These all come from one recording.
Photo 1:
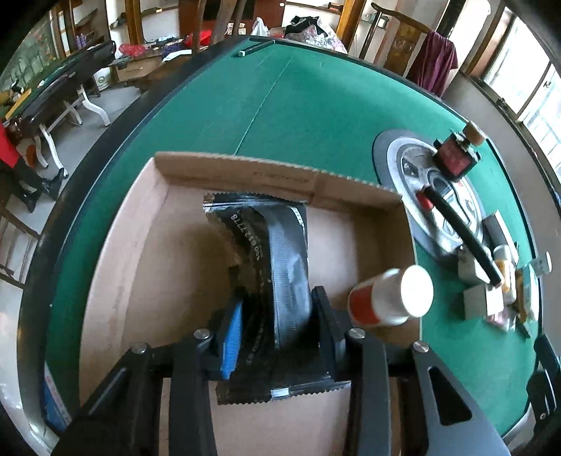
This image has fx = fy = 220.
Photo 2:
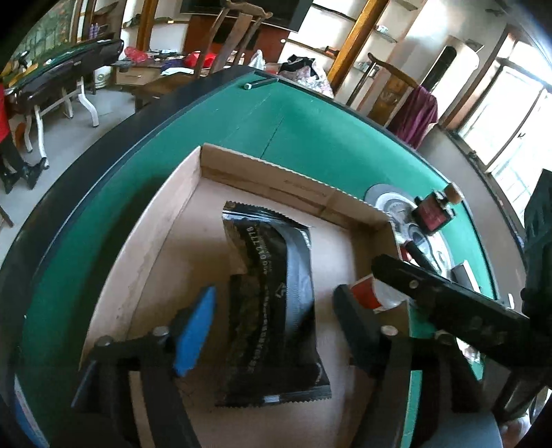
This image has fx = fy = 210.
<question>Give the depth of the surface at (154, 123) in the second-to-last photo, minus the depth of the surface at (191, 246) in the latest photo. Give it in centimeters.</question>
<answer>6.3 cm.</answer>
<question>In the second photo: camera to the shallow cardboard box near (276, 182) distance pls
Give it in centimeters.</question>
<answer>19.0 cm.</answer>
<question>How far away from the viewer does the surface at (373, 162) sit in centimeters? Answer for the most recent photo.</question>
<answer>35.7 cm.</answer>
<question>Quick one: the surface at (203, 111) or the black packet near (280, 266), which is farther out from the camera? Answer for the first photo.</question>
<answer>The surface at (203, 111).</answer>
